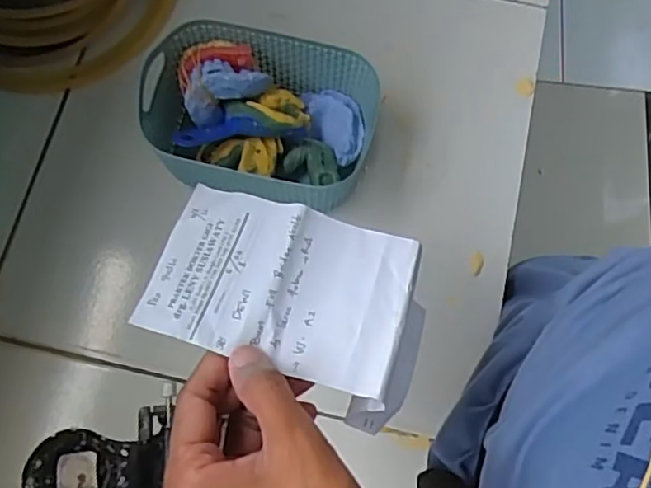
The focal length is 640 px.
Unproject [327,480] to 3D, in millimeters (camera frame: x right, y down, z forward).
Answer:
(1, 90, 243)

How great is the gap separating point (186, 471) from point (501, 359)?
0.23 meters

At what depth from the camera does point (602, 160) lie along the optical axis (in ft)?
4.79

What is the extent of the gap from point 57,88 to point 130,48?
0.239ft

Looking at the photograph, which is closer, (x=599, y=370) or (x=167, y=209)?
(x=599, y=370)

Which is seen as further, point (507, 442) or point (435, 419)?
point (435, 419)

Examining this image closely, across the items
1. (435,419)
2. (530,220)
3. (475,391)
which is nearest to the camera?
(475,391)

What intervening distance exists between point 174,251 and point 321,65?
24.4 cm

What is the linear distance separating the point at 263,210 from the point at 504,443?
178 mm

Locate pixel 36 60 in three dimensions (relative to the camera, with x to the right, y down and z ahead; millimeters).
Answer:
(-252, -160, 556)

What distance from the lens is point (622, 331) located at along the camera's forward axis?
0.32 metres

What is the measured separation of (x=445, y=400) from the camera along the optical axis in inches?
19.24

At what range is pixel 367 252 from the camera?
32.0 cm

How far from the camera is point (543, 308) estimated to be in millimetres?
425

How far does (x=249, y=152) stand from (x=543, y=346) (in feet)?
0.86

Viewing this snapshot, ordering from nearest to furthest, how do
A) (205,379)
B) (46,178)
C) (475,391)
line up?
1. (205,379)
2. (475,391)
3. (46,178)

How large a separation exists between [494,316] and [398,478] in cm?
14.7

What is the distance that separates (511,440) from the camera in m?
0.34

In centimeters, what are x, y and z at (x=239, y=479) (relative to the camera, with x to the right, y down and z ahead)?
(-3.4, 9.3, 25.1)

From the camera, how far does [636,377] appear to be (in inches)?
11.22

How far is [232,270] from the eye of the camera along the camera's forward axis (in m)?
0.31

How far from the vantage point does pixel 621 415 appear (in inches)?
10.71

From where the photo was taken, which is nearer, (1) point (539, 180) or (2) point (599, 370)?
(2) point (599, 370)
